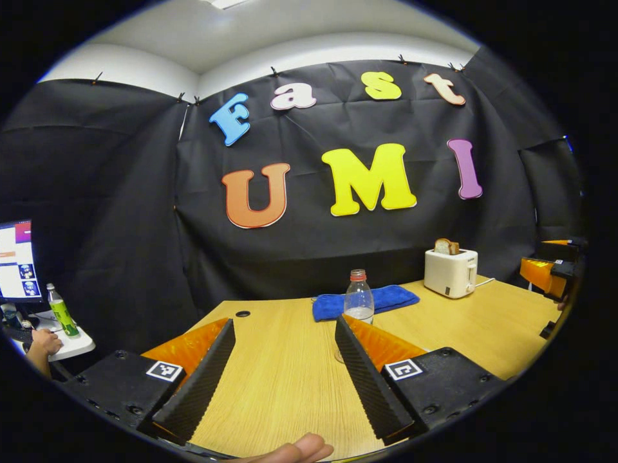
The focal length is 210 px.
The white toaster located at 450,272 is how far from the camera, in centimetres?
52.0 cm
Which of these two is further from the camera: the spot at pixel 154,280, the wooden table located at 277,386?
the spot at pixel 154,280
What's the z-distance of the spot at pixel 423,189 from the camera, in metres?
0.690 m
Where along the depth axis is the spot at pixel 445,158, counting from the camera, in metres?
0.653 m
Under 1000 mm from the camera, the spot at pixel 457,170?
yes
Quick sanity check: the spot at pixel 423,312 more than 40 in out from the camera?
no
